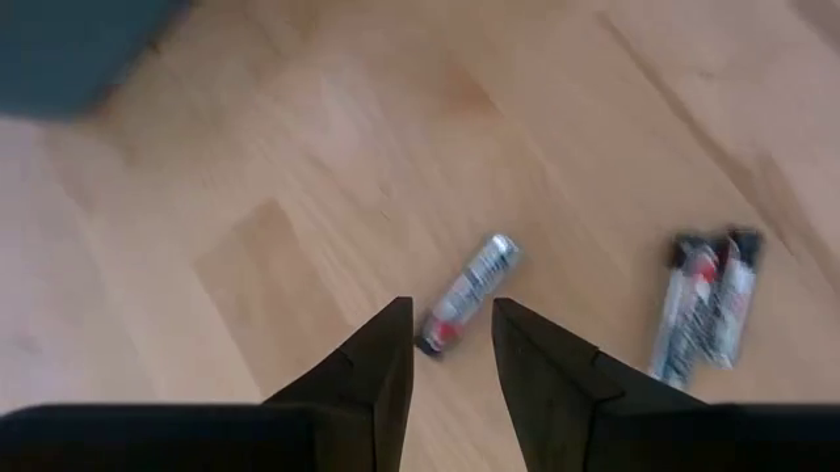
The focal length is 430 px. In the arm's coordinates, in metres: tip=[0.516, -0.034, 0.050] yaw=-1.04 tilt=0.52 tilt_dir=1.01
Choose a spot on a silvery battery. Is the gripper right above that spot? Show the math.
Silvery battery: pixel (494, 261)
Going straight down, the gripper lands at: (484, 306)
Offset right in the picture ≈ 0.005 m
Offset up in the picture ≈ 0.016 m
Picture right, in the arm's axes = (cos(yaw), sin(yaw)) = (cos(-1.04), sin(-1.04)) = (0.506, -0.862)
Picture up, in the arm's axes = (-sin(yaw), cos(yaw)) = (0.862, 0.506)
Move = offset right × picture right + offset up × picture up = 0.005 × (0.506, -0.862) + 0.016 × (0.862, 0.506) = (0.016, 0.004) m
Goal = tip + move = (0.516, -0.034) + (0.016, 0.004) = (0.532, -0.030) m
Distance to move = √(0.016² + 0.004²) = 0.016 m
Lined up (within 0.02 m)? 0.016 < 0.02, so yes
